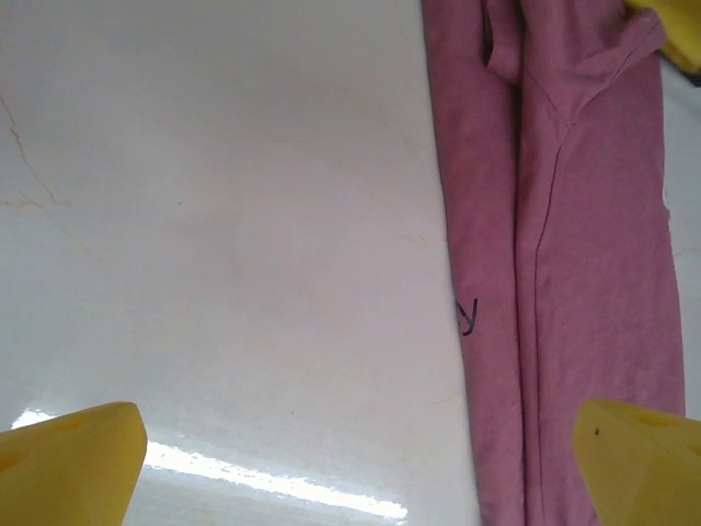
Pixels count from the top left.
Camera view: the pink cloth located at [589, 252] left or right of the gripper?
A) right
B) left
A) right
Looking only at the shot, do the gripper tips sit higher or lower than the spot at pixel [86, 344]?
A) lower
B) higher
A) lower
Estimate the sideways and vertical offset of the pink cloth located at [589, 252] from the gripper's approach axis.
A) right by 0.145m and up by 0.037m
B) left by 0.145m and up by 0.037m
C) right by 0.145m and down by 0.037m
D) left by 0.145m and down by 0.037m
C) right by 0.145m and down by 0.037m
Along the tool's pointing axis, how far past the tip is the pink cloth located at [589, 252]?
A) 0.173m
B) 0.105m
A) 0.173m
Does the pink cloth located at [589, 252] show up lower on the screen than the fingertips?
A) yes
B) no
B) no
